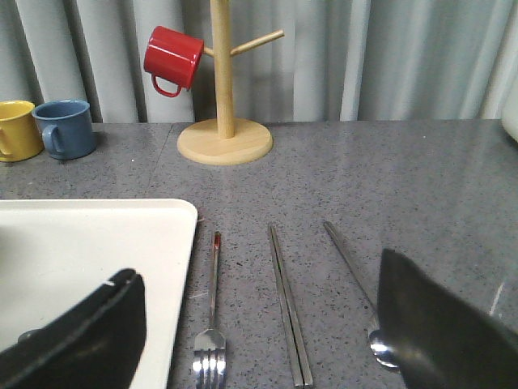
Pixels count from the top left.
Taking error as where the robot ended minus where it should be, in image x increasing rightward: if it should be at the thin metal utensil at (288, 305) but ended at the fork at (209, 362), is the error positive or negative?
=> negative
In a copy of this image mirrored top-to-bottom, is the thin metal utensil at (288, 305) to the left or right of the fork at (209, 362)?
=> right
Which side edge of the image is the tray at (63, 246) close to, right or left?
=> left
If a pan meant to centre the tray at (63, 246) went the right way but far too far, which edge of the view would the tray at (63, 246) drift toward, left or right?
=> right
